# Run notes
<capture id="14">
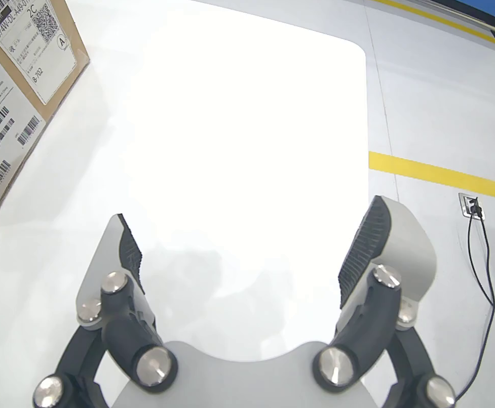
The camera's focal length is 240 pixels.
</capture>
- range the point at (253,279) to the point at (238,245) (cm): 3.4
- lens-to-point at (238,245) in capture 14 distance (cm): 24.0
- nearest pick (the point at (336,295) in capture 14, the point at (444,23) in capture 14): point at (336,295) in capture 14
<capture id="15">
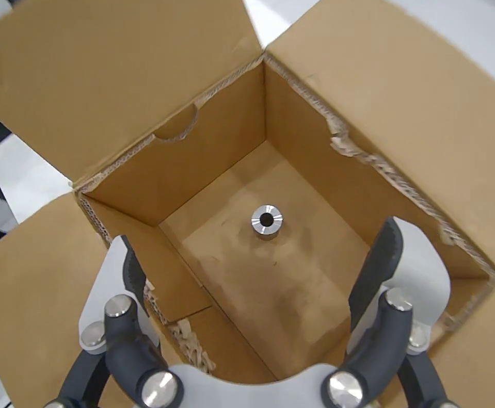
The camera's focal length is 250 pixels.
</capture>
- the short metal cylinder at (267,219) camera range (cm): 32.0
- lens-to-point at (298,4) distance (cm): 130.5
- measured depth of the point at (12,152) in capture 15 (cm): 43.5
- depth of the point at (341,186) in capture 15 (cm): 28.9
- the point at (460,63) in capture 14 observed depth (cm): 149.5
